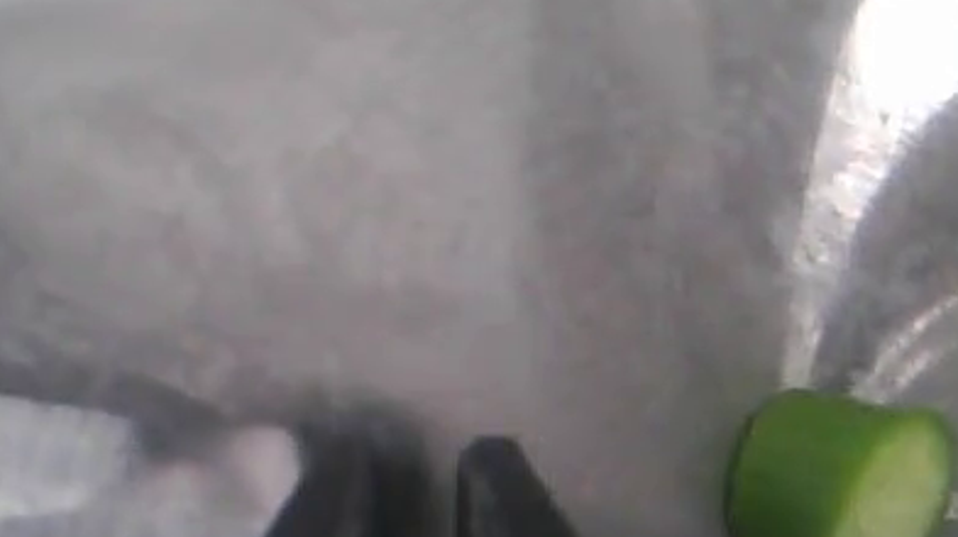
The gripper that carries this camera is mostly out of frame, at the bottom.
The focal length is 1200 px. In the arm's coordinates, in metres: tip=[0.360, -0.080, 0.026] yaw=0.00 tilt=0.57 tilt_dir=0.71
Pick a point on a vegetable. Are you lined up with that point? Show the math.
Vegetable: at (837, 496)
Spot straight below the gripper: (408, 521)
Gap right in the image ≈ 0.045 m
Gap up in the image ≈ 0.001 m
Image right, in the arm's axes = (cos(yaw), sin(yaw)) = (cos(0.00), sin(0.00)) = (1.000, 0.000)
Image up, in the arm's axes = (-sin(yaw), cos(yaw)) = (0.000, 1.000)
Move = gap right · image right + gap up · image up = 0.045 · (1.000, 0.000) + 0.001 · (0.000, 1.000) = (0.045, 0.001) m
New position = tip + move = (0.360, -0.080) + (0.045, 0.001) = (0.405, -0.079) m
Length of the move = √(0.045² + 0.001²) = 0.045 m
Lined up (within 0.02 m)? 0.045 ≥ 0.02, so no
